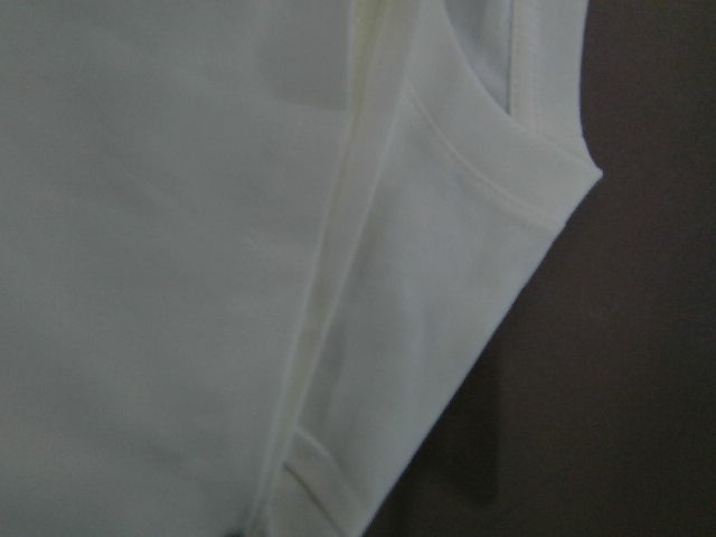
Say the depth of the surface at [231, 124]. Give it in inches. 5.6 inches.
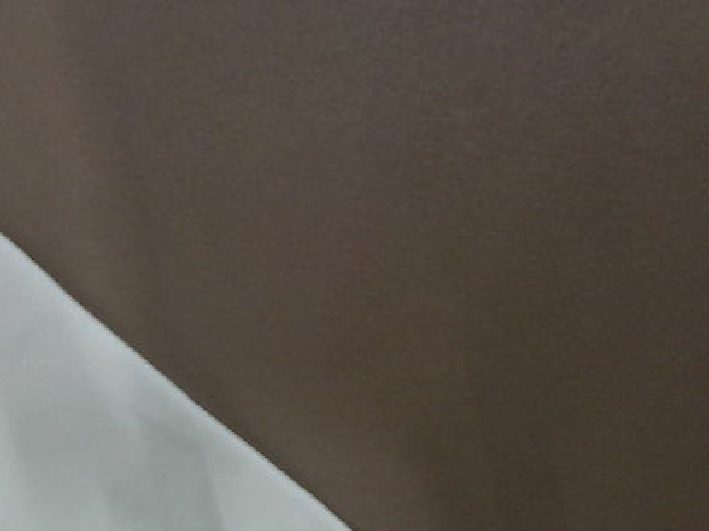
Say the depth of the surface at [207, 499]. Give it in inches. 6.3 inches.
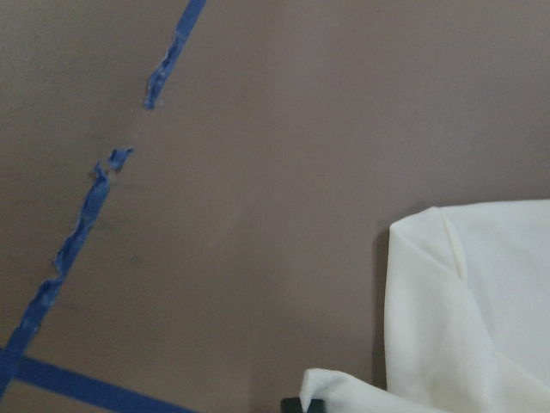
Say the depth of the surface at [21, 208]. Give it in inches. 8.0 inches.
